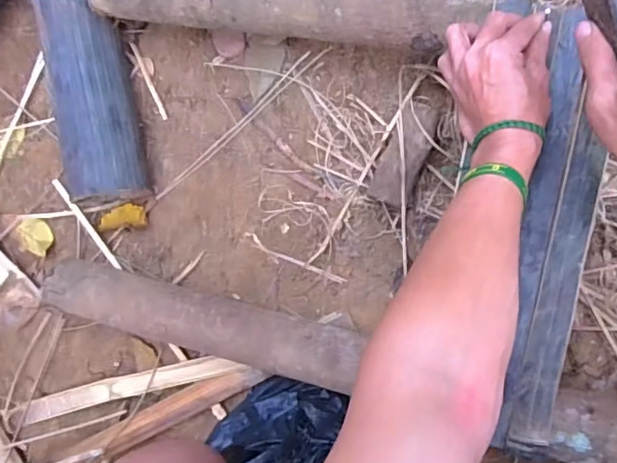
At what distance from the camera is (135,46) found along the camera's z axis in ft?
2.31

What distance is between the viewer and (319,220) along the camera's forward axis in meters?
0.65

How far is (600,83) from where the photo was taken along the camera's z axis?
34.2 centimetres

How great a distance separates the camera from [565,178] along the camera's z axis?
1.538ft

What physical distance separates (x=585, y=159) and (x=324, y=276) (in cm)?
31.9

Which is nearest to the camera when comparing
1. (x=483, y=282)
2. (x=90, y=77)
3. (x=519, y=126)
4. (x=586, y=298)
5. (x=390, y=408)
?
(x=390, y=408)

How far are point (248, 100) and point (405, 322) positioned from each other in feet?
1.45

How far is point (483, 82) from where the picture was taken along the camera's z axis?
1.426 feet

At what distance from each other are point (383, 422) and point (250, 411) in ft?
1.15

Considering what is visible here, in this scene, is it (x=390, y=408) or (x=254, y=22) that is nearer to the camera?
(x=390, y=408)

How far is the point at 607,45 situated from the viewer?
343mm

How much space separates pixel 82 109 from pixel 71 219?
16.8cm

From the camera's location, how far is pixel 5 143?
0.75 m

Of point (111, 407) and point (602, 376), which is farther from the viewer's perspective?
point (111, 407)

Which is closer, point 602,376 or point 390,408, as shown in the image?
point 390,408

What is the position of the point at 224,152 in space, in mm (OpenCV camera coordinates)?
(-101, -100, 685)

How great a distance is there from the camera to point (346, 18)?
544mm

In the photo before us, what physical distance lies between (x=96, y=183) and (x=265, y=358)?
272 millimetres

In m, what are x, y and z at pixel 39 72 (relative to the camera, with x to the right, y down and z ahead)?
(-0.350, -0.210, 0.744)

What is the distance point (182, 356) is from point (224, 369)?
6.5cm

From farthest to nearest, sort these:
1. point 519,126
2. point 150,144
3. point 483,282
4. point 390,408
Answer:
point 150,144
point 519,126
point 483,282
point 390,408

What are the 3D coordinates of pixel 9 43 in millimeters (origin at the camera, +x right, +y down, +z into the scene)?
(-392, -251, 752)

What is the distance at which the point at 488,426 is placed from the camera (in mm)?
286
